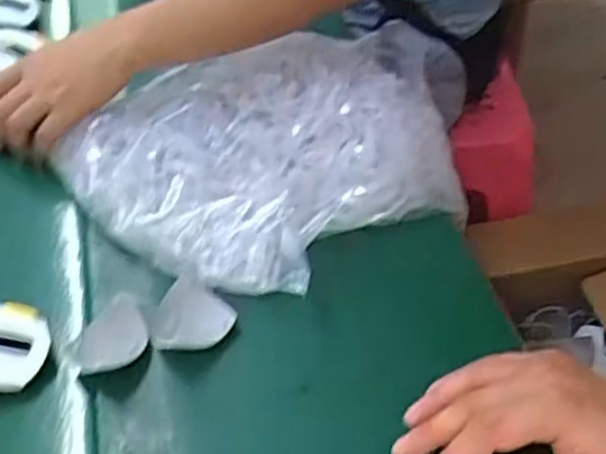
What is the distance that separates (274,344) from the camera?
0.55m

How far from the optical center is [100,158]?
2.097 ft

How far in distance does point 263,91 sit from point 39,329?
300 millimetres

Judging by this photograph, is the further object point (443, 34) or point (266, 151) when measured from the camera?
point (443, 34)

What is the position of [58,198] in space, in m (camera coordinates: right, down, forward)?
(-0.236, -0.027, 0.726)

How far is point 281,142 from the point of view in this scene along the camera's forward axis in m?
0.67

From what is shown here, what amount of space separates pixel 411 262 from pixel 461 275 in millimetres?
45

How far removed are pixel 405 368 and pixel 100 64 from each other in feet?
1.37

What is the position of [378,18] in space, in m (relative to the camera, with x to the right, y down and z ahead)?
(0.089, -0.246, 0.913)

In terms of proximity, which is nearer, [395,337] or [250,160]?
[395,337]

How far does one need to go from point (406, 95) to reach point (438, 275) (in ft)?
0.58

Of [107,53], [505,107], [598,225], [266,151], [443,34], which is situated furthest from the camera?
[598,225]

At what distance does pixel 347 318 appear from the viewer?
0.57 m

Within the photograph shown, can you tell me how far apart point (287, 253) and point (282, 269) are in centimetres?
1.3

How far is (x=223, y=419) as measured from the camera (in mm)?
495

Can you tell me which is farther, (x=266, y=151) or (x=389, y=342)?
(x=266, y=151)

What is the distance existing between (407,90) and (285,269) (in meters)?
0.24

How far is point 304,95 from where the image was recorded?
70.2 centimetres

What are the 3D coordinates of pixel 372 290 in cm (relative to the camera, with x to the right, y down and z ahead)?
(5.4, 5.0, 59.6)

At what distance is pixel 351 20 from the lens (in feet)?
2.98

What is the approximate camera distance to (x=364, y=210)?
609 millimetres

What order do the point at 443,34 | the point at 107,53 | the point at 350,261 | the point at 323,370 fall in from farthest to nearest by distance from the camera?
the point at 443,34 > the point at 107,53 > the point at 350,261 > the point at 323,370

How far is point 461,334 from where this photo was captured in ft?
1.97
